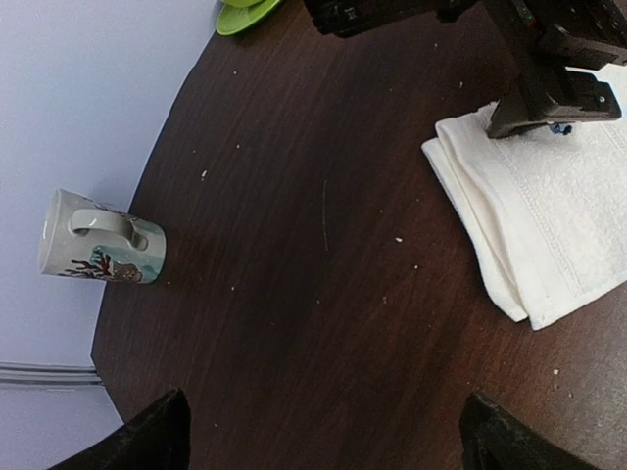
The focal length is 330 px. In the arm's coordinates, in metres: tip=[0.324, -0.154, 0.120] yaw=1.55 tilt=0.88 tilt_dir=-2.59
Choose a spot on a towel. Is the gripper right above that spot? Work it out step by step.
Towel: at (539, 196)
Spot straight below the gripper: (425, 376)
Offset right in the image ~ 0.079 m
Offset up in the image ~ 0.098 m
Image right, in the arm's axes = (cos(yaw), sin(yaw)) = (cos(1.55), sin(1.55)) = (0.021, 1.000)
Image up, in the arm's axes = (-sin(yaw), cos(yaw)) = (-1.000, 0.021)
Move = offset right * image right + offset up * image up = 0.079 * (0.021, 1.000) + 0.098 * (-1.000, 0.021) = (-0.096, 0.081) m
Goal = tip + move = (0.324, -0.154) + (-0.096, 0.081) = (0.228, -0.073) m
Distance to move = sqrt((-0.096)**2 + 0.081**2) = 0.126 m
Lined up (within 0.02 m)? 0.126 >= 0.02, so no
